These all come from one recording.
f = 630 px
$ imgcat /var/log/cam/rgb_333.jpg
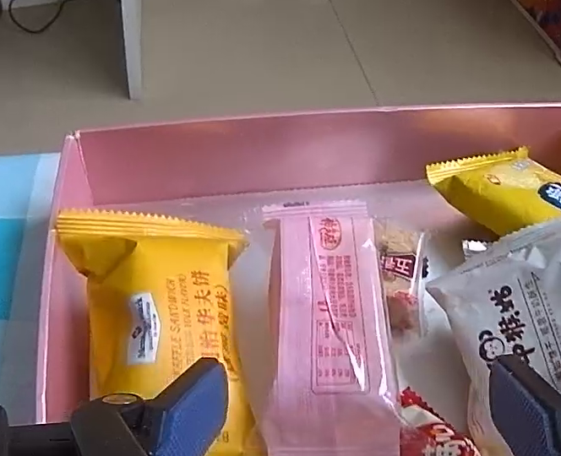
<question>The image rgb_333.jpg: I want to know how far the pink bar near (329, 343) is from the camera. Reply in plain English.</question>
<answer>Roughly 18.7 cm from the viewpoint.</answer>
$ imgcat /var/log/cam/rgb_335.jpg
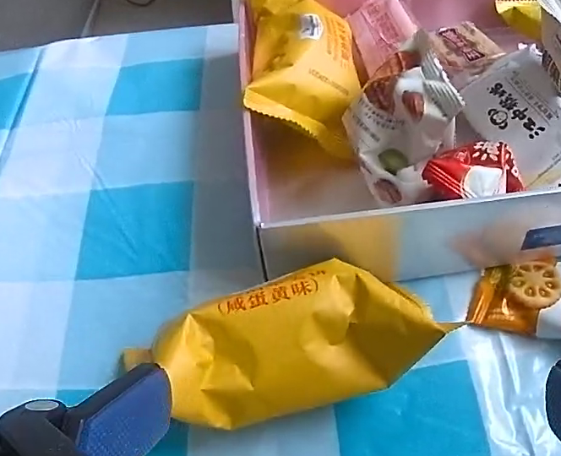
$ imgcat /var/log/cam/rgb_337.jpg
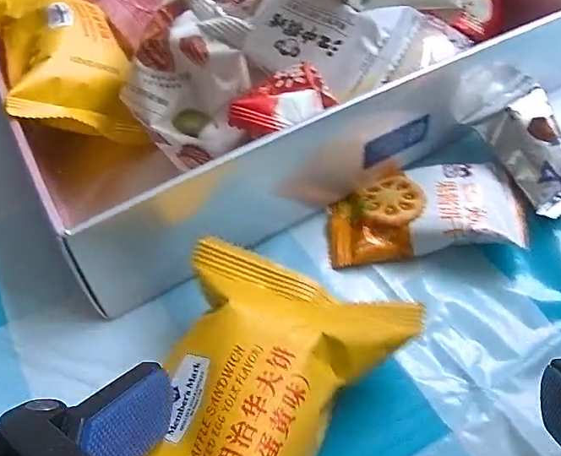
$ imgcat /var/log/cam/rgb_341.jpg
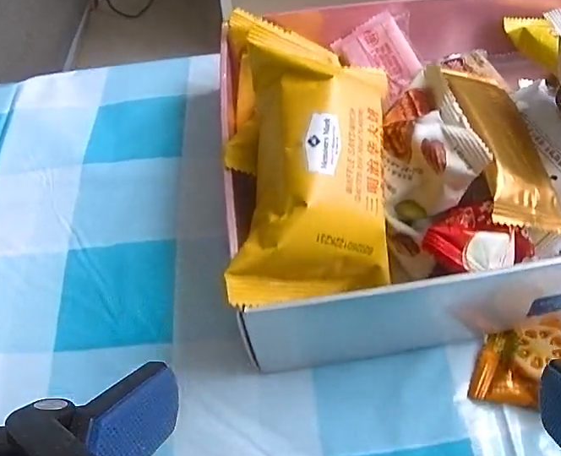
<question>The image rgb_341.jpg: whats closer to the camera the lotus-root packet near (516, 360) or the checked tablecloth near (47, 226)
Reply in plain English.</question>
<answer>I'd say the lotus-root packet.</answer>
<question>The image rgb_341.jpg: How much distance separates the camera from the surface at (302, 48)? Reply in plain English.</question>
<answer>That's 25.0 cm.</answer>
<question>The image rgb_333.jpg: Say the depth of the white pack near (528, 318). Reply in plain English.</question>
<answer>It's roughly 20.3 cm from the lens.</answer>
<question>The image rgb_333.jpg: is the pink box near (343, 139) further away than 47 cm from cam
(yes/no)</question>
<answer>no</answer>
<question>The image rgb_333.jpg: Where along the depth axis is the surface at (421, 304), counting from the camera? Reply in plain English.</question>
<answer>I'd say 23.4 cm.</answer>
